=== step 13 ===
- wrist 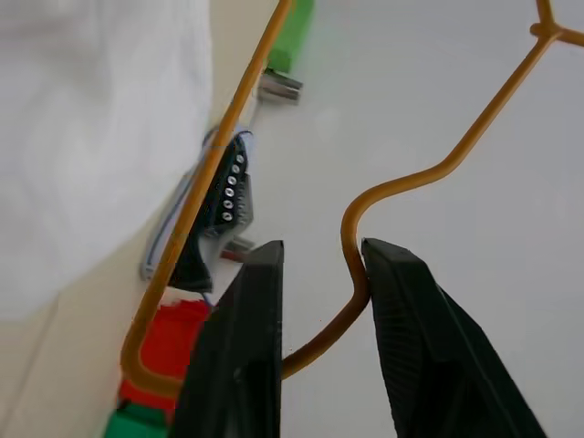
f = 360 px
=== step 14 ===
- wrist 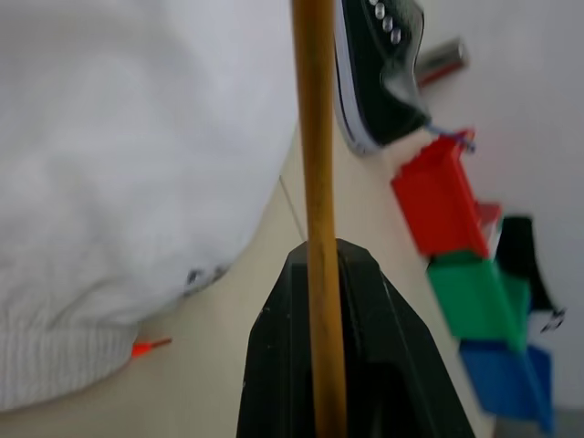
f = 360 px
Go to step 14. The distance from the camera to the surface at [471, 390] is 49cm.
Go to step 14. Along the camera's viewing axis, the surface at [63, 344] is 14cm out.
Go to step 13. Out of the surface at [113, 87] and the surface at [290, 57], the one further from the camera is the surface at [290, 57].
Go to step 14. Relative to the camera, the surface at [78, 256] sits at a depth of 14cm.
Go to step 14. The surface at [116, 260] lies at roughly 15cm from the camera.
